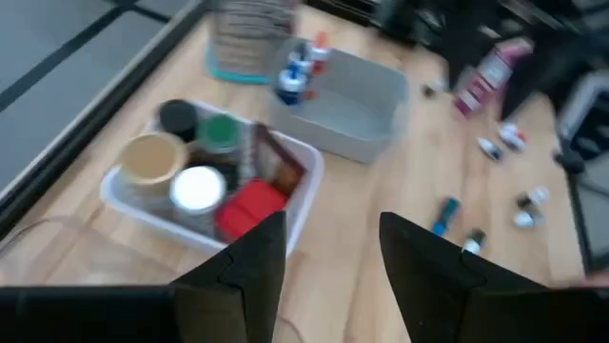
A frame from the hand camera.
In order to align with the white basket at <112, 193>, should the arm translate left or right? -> left
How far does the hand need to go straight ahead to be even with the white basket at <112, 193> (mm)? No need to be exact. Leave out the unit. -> 170
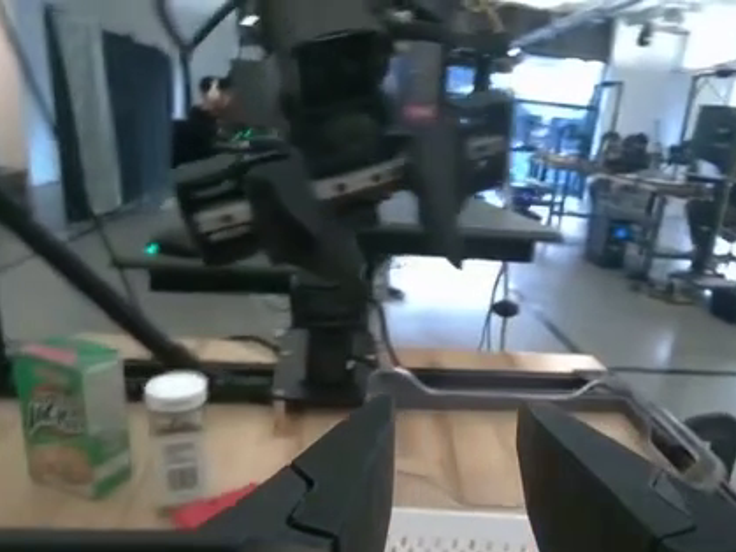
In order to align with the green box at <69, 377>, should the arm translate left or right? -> left
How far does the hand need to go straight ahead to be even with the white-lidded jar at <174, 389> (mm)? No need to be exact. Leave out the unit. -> 293
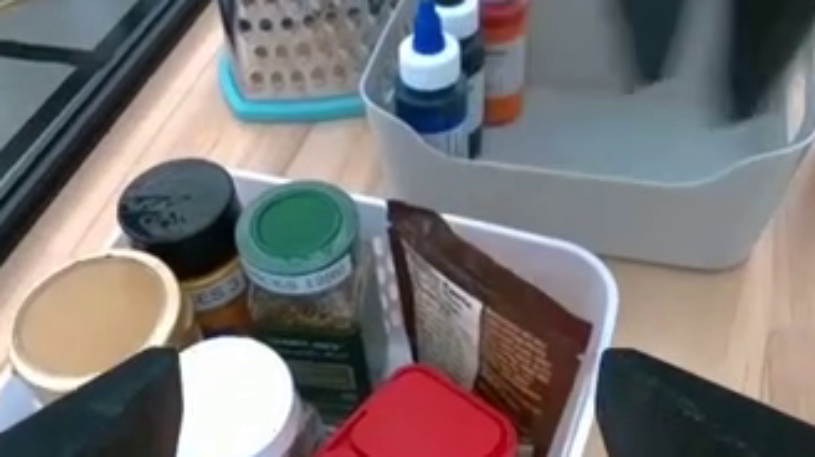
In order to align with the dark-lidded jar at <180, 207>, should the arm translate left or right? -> left
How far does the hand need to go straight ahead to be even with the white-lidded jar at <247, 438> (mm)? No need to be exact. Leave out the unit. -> 102
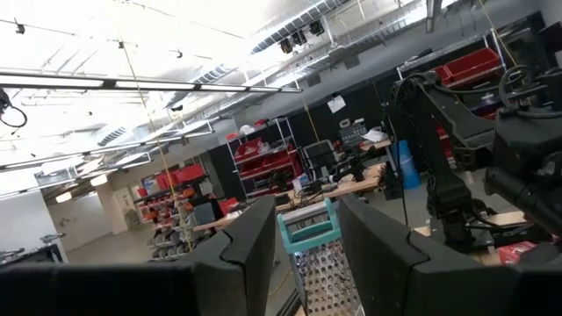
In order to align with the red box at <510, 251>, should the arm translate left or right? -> right
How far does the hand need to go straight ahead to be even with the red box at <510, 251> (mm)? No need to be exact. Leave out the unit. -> 229
